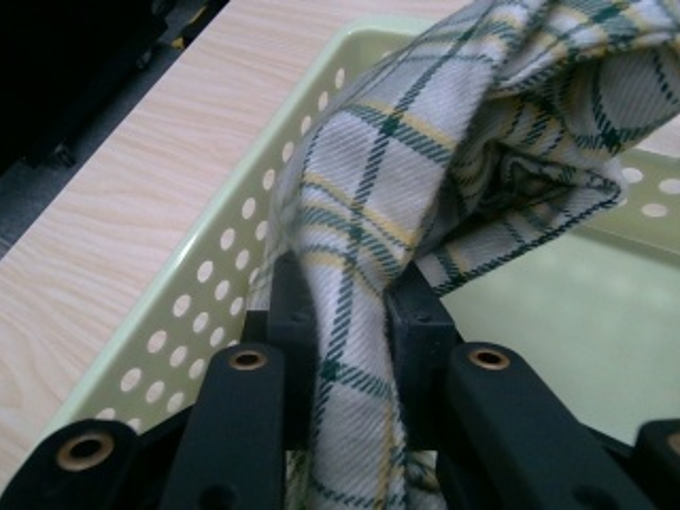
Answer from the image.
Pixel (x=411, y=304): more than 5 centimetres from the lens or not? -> Yep.
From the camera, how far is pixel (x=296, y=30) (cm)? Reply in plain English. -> Depth: 34.3 centimetres.
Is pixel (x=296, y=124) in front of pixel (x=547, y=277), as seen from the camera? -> Yep.
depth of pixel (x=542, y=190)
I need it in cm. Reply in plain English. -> Depth: 11.0 centimetres.
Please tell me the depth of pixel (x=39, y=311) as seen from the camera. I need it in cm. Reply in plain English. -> It's 25.0 centimetres away.
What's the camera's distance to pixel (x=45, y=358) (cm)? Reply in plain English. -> It's roughly 23.6 centimetres from the lens.
